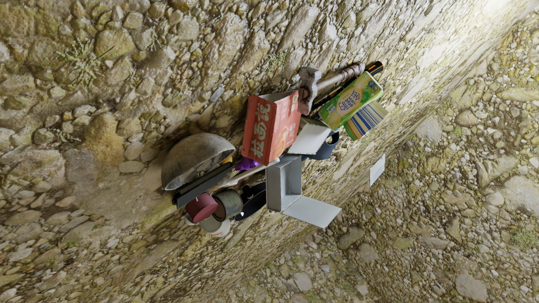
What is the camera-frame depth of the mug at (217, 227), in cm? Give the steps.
Edge pixels: (199, 222), (229, 229)
Physical size parallel to the image plane ≈ 10.8 cm
Size in pixels = √((229 - 199)² + (229 - 222)²) = 31 px
Focal length ≈ 390 px
Distance from the camera = focal length · physical size / size in pixels = 390 · 10.8 / 31 = 135.9 cm
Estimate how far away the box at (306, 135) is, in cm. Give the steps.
Edge pixels: (317, 120), (303, 154)
Physical size parallel to the image plane ≈ 11.8 cm
Size in pixels = √((317 - 303)² + (154 - 120)²) = 37 px
Distance from the camera = focal length · physical size / size in pixels = 390 · 11.8 / 37 = 124.4 cm
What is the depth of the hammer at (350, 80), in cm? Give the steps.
Edge pixels: (302, 114), (381, 62)
Physical size parallel to the image plane ≈ 30.0 cm
Size in pixels = √((381 - 302)² + (114 - 62)²) = 95 px
Distance from the camera = focal length · physical size / size in pixels = 390 · 30.0 / 95 = 123.2 cm
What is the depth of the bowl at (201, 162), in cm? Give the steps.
Edge pixels: (161, 184), (233, 146)
Physical size parallel to the image plane ≈ 18.2 cm
Size in pixels = √((233 - 161)² + (184 - 146)²) = 81 px
Distance from the camera = focal length · physical size / size in pixels = 390 · 18.2 / 81 = 87.6 cm
